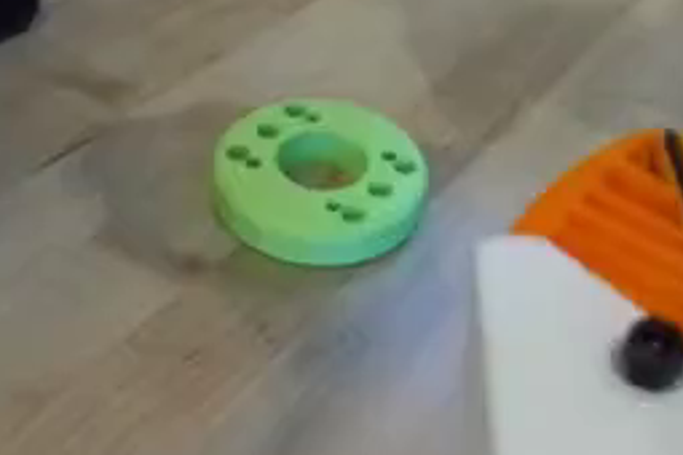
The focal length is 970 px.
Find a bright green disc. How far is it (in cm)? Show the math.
Pixel: (317, 161)
Opposite edges: (215, 182), (427, 182)
Size in pixels = 427 - 215 = 212 px
Actual size ~ 8.6 cm
Depth = focal length * actual size / size in pixels = 970 * 8.6 / 212 = 39.3 cm
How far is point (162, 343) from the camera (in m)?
0.344
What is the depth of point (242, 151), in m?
0.407
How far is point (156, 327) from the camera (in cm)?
35.0
